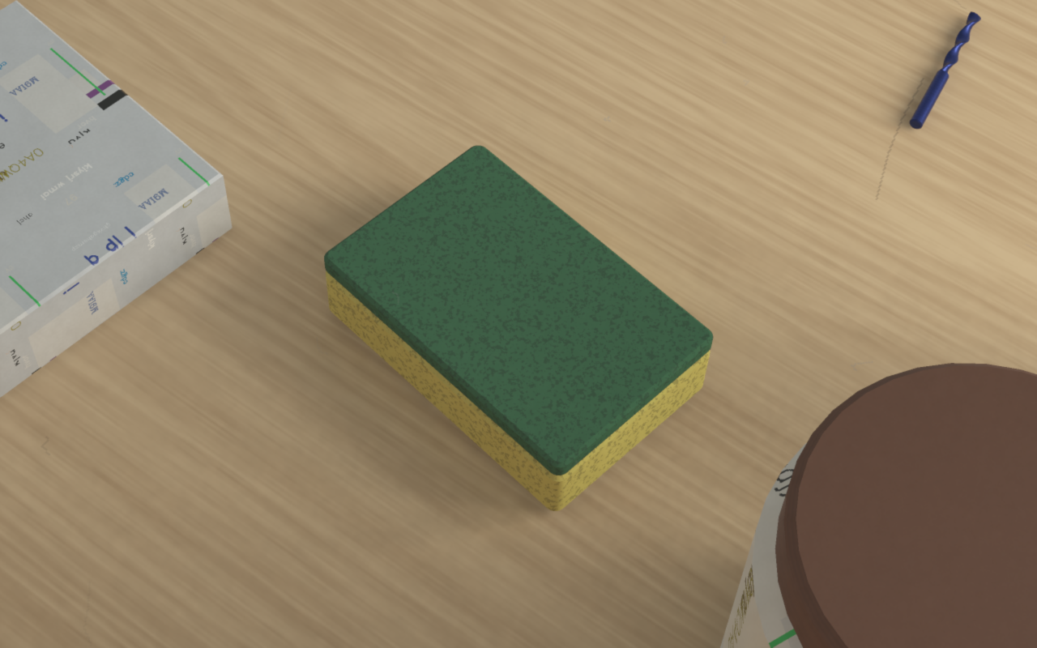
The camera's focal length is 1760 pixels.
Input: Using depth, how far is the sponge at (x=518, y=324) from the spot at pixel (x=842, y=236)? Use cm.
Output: 10.9 cm.
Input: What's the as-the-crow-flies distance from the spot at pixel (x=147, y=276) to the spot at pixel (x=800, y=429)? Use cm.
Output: 18.2 cm.
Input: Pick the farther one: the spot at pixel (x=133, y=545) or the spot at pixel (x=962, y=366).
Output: The spot at pixel (x=133, y=545).
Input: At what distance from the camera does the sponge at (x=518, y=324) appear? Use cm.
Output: 45.4 cm.
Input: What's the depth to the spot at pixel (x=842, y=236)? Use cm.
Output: 50.6 cm.
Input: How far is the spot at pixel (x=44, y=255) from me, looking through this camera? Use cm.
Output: 46.3 cm.
